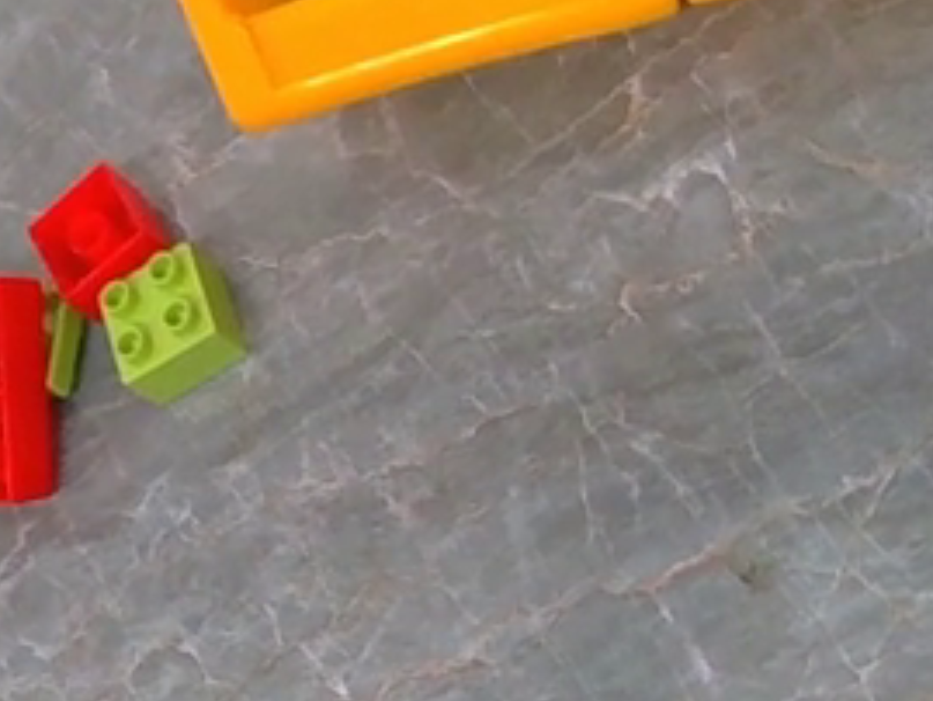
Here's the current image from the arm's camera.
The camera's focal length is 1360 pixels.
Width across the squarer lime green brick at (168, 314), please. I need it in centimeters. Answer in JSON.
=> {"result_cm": 3.6}
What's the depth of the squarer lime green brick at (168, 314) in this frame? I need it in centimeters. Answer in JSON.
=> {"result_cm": 37.2}
